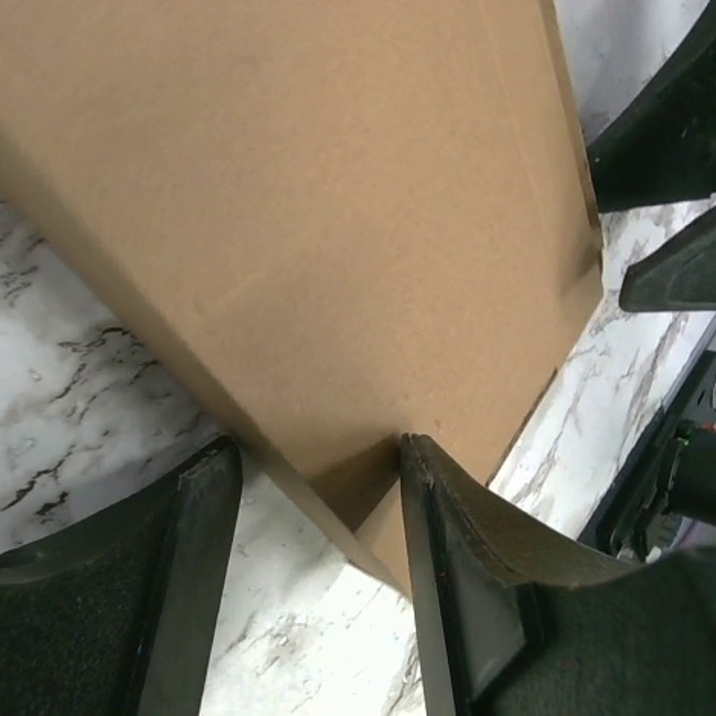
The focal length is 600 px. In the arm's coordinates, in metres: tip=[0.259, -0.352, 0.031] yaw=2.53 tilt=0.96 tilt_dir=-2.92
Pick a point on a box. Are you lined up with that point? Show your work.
Box: at (311, 214)
Where the gripper would land, going straight down: (318, 447)
Gap right in the picture ≈ -0.016 m
Gap up in the picture ≈ 0.056 m
Picture right, in the arm's axes = (cos(yaw), sin(yaw)) = (cos(2.53), sin(2.53)) = (-0.819, 0.574)
Picture up, in the arm's axes = (-sin(yaw), cos(yaw)) = (-0.574, -0.819)
Move = gap right × picture right + gap up × picture up = -0.016 × (-0.819, 0.574) + 0.056 × (-0.574, -0.819) = (-0.019, -0.055) m
Goal = tip + move = (0.259, -0.352) + (-0.019, -0.055) = (0.240, -0.407) m
Distance to move = √((-0.019)² + (-0.055)²) = 0.058 m
Lined up (within 0.02 m)? 0.058 ≥ 0.02, so no
